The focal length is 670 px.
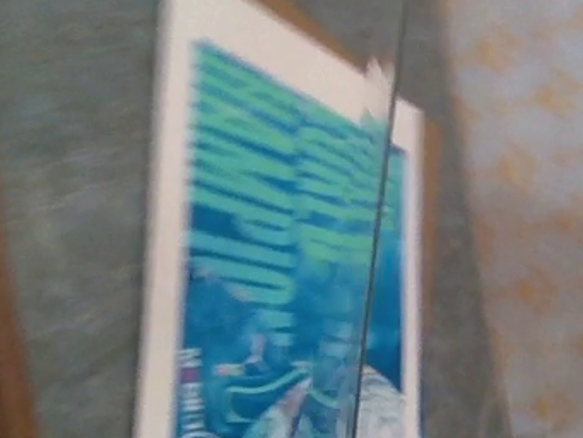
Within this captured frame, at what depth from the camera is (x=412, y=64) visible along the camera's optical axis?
0.688 m

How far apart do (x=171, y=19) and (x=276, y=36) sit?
101 mm

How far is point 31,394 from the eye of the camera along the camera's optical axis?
0.339 meters

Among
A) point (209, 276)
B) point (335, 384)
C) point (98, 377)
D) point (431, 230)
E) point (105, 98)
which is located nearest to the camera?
point (98, 377)

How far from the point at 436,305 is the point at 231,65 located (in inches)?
12.49

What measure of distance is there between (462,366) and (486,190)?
0.228 meters

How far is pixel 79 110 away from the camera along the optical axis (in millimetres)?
390

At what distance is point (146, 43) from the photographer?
0.433 meters

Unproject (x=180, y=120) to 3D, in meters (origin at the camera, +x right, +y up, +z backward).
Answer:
(-0.070, 0.062, -0.441)

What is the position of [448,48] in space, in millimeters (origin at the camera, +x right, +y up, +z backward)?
(177, 190, -758)

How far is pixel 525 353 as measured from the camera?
2.534ft

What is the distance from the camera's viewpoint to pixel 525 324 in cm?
77.1

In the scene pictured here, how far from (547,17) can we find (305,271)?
1.438 feet

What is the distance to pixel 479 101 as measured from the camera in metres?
0.794

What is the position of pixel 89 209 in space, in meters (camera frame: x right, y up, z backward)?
(-0.111, 0.004, -0.384)

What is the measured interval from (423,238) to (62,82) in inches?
14.98

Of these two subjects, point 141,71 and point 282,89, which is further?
point 282,89

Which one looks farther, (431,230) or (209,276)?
(431,230)

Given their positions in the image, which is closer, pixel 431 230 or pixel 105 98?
pixel 105 98

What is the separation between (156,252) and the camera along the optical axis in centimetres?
41.0

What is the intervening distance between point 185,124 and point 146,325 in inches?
5.21

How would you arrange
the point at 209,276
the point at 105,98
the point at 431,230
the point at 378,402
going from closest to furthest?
the point at 105,98 → the point at 209,276 → the point at 378,402 → the point at 431,230

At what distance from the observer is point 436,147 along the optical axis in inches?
27.61
